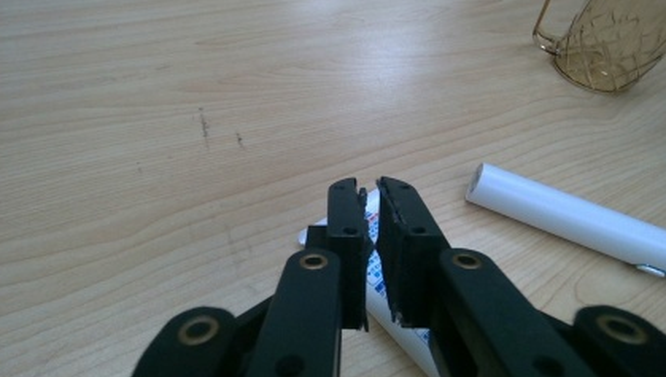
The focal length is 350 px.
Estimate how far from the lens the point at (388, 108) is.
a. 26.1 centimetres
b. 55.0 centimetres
a. 26.1 centimetres
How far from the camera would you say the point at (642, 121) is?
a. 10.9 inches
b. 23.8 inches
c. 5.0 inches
a. 10.9 inches
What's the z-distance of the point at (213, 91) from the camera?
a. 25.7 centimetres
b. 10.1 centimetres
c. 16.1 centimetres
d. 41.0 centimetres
a. 25.7 centimetres
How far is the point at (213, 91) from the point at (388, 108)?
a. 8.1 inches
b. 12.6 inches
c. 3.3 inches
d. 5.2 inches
d. 5.2 inches
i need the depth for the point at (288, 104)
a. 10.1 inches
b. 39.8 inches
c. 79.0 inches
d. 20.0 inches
a. 10.1 inches
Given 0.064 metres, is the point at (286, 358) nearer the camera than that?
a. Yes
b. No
a. Yes
